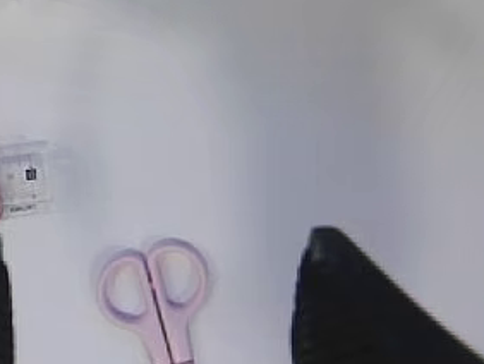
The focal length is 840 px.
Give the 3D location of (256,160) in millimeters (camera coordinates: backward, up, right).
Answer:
(-413, 10, 7)

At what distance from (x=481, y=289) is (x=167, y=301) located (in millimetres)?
148

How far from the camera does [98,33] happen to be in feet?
1.340

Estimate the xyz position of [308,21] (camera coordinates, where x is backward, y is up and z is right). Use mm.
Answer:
(-416, 79, 33)

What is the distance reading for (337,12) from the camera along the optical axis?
0.417 metres

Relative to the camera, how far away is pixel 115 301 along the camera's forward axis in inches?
16.07

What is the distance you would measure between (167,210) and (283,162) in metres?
0.061

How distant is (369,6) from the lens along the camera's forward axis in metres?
0.418

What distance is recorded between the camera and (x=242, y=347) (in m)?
0.412

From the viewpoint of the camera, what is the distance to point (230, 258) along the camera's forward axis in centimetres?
41.2

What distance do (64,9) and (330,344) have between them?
13.17 inches

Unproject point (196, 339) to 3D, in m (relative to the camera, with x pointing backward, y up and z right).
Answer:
(-0.411, -0.074, -0.022)

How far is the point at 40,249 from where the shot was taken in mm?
405

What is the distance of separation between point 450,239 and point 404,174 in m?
0.037

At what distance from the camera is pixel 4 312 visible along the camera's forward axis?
0.112 m

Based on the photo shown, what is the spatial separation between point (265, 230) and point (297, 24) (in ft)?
0.335

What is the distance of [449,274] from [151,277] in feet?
0.460

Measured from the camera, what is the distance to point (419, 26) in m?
0.420
